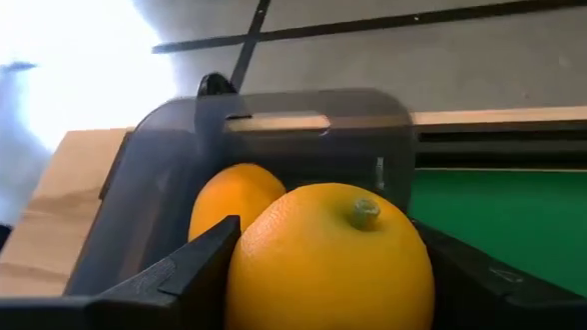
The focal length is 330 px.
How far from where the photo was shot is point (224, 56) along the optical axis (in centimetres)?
160.2

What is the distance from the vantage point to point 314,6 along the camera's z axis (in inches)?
64.03

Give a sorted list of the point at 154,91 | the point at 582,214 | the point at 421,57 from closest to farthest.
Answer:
1. the point at 582,214
2. the point at 421,57
3. the point at 154,91

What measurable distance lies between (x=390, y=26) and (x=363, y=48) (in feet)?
0.507

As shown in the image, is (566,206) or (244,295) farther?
(566,206)

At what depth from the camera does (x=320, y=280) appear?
0.221ft

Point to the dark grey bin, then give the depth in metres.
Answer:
(266, 160), 0.202 metres

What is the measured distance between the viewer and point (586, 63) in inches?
41.28

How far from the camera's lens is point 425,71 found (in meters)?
1.231

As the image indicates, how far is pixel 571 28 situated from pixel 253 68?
1.212 metres

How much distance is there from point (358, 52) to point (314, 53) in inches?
7.80

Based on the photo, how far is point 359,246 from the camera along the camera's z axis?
73 mm

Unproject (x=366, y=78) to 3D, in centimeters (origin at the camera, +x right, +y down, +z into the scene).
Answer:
(28.9, -34.5, 130.3)

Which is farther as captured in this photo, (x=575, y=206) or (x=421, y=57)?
(x=421, y=57)

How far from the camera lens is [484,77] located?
113.8cm

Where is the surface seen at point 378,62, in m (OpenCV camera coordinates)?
(0.343, -0.416, 1.325)

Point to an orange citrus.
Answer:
[332,265]

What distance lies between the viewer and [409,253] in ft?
0.247
